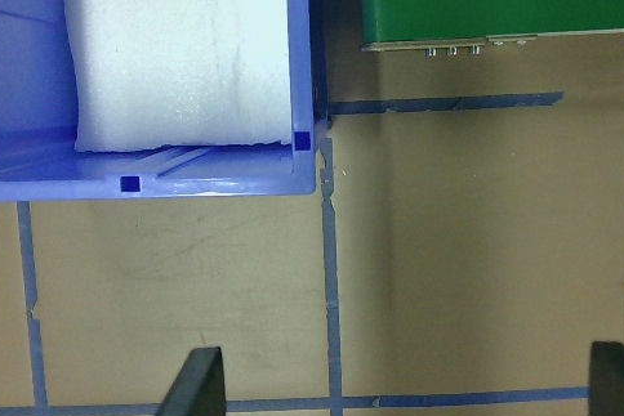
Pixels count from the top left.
- need to line up on the blue bin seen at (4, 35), how much each way
Measure in inches.
- 8.9 in to the left / 4.0 in up
- How much approach distance remains between the fingertips and the blue bin in inches?
- 8.3 in
